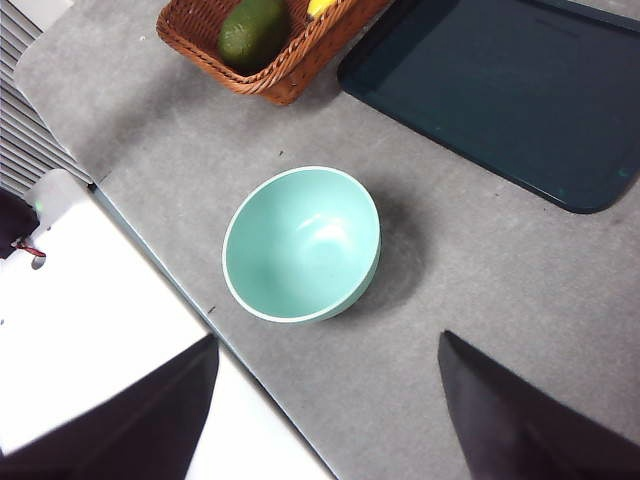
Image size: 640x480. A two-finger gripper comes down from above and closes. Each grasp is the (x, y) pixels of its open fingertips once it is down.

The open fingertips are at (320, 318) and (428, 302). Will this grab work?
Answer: No

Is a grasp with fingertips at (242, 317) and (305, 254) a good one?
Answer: Yes

